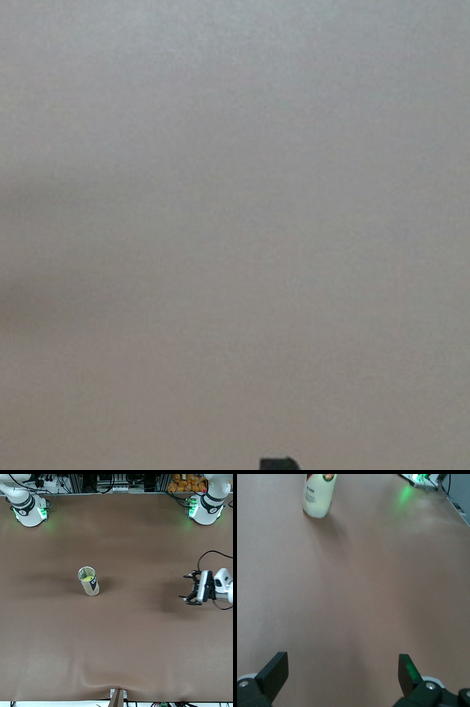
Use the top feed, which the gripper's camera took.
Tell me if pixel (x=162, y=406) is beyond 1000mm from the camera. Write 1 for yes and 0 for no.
0
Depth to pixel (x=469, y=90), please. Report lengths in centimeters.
Estimated at 66.9cm.
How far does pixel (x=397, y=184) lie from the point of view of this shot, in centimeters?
Approximately 67.7cm.
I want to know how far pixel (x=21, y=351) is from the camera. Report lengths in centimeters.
64.2cm or so.
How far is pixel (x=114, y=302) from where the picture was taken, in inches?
25.6in or so.
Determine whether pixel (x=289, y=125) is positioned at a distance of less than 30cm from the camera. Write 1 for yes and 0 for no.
0
